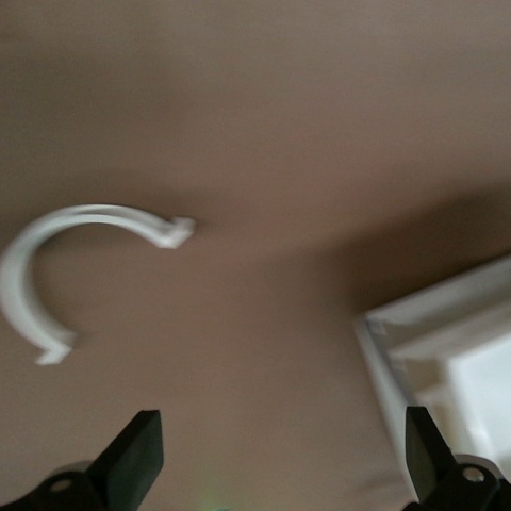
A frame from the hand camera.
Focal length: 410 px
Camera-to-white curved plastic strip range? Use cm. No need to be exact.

38 cm

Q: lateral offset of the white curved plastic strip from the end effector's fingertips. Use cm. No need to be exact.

25 cm left

